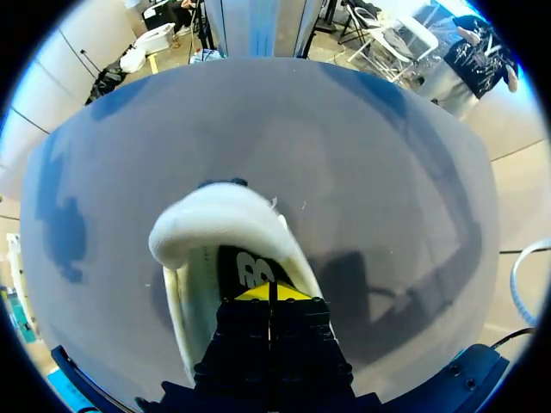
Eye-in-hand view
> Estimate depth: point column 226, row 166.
17.2 cm
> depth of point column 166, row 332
14.2 cm
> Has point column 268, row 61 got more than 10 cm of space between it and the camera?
yes
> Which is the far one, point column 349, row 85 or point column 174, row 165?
point column 349, row 85
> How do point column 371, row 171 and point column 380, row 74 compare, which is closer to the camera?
point column 371, row 171
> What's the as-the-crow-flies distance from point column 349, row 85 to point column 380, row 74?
187.1 cm
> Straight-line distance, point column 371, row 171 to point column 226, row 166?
15.9 cm
